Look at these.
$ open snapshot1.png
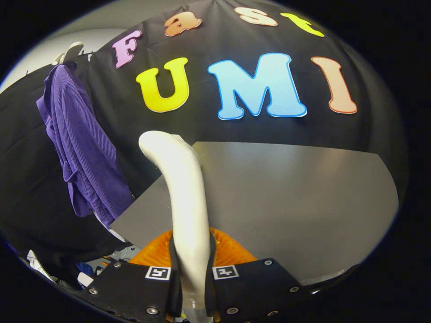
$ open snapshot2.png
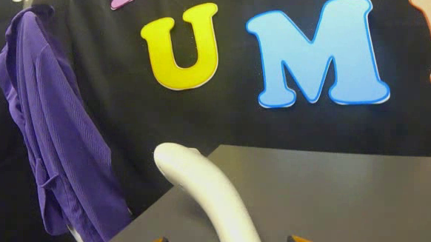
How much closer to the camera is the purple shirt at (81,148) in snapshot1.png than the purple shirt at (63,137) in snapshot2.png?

13.2 centimetres

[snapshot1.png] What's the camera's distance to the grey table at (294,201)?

17.2 centimetres

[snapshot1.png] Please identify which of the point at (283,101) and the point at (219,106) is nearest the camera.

the point at (283,101)

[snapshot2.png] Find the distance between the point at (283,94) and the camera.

63.6 centimetres

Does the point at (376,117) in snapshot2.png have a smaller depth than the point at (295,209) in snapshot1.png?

nope

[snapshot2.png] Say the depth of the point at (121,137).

106.7 centimetres

